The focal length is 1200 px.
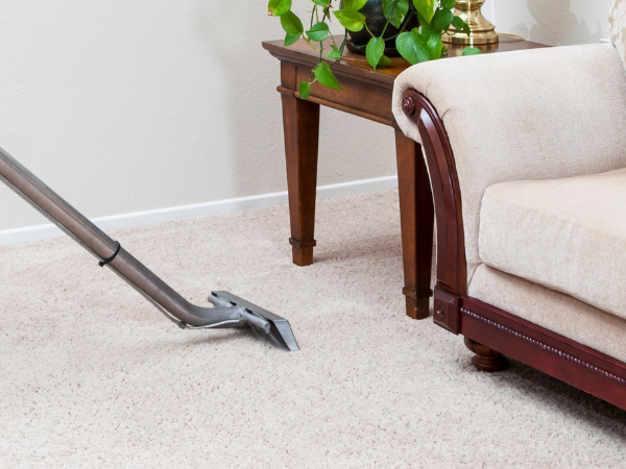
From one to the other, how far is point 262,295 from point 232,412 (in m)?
0.68

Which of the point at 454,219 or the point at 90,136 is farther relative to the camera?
the point at 90,136

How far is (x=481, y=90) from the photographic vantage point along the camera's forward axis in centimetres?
204

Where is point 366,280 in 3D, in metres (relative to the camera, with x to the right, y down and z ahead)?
(0.13, 0.11, 2.84)

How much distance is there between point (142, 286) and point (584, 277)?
2.84ft

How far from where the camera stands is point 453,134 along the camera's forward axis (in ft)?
6.63

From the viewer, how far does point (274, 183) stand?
3569 millimetres

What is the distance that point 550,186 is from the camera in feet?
6.50

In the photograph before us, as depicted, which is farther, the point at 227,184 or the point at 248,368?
the point at 227,184

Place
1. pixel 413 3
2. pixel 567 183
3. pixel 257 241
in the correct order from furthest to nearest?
pixel 257 241, pixel 413 3, pixel 567 183

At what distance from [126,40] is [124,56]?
0.15 ft

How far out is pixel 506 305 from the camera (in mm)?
2050

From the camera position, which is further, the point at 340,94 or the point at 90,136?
the point at 90,136

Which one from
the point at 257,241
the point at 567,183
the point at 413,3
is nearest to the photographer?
the point at 567,183

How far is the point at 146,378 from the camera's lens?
2259 millimetres

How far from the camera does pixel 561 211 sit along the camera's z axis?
1.86 metres

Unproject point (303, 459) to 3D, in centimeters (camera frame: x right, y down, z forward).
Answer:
(-1, 35, 188)

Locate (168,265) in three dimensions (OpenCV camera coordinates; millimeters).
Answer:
(-347, 75, 3002)

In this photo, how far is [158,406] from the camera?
212 cm

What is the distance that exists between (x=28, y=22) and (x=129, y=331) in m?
0.99

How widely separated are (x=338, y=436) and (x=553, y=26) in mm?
1563

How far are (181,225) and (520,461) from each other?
1729mm

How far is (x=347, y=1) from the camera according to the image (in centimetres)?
252
